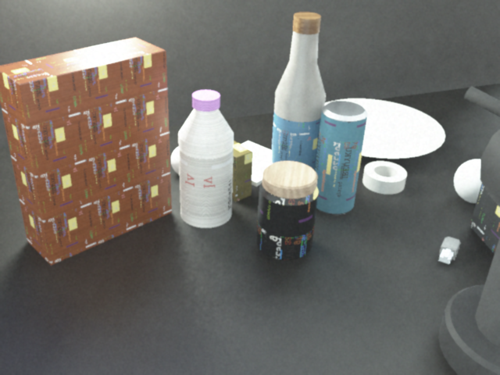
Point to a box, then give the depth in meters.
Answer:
(88, 143), 0.597 meters

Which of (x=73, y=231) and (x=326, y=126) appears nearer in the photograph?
(x=73, y=231)

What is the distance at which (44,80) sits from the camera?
1.759 feet

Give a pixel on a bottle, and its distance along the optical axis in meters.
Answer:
(205, 163), 0.652 meters

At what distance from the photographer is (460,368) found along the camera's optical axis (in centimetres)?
51.1

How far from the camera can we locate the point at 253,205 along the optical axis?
29.24 inches

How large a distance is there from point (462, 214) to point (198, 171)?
341 millimetres

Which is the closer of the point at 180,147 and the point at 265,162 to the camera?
the point at 180,147

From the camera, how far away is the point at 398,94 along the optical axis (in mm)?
1106

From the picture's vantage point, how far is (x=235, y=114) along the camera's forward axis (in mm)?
996

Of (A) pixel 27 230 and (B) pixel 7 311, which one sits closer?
(B) pixel 7 311

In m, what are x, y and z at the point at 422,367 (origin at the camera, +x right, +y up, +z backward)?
(0.154, -0.161, -0.526)

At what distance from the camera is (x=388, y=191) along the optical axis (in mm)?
777

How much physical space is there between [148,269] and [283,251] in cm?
14.5

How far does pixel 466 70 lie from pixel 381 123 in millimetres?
297

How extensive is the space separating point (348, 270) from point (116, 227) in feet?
0.866

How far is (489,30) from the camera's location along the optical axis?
111.2cm

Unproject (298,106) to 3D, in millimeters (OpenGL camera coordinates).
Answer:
(56, 93, -679)

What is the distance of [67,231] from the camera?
2.045 feet
